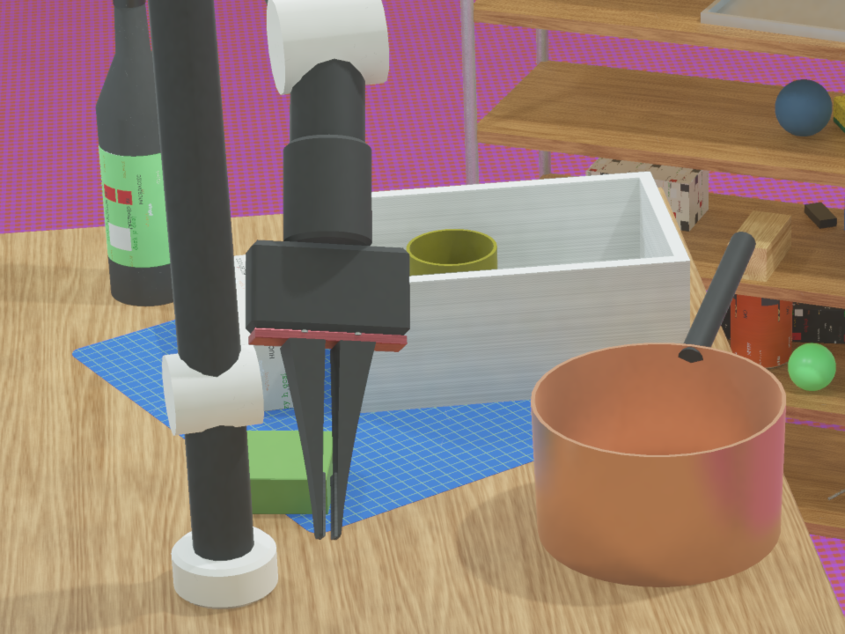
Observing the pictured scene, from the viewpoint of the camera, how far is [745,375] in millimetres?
2630

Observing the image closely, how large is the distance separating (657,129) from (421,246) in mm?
998

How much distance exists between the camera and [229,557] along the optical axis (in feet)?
8.269

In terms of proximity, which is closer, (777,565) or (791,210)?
(777,565)

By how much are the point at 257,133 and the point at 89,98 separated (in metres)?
0.333

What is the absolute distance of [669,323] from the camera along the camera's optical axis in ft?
9.231

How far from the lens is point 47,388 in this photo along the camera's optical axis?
9.460ft

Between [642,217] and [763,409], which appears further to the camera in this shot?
[642,217]

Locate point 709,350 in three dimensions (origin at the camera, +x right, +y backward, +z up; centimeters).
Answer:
(23.2, -264.6, -2.7)

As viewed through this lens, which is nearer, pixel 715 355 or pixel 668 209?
pixel 715 355

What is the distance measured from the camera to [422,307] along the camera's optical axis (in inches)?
109.53

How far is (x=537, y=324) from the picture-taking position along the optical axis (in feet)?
9.188

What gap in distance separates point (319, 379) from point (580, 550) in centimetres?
56.8

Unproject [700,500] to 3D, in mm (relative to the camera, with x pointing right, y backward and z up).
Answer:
(212, -2500, -140)

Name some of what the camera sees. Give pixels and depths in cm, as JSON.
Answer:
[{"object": "bottle", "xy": [133, 166], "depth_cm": 297.3}]

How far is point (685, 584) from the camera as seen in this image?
2.531 meters

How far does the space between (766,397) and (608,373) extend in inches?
5.26

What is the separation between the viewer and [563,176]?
413.5cm
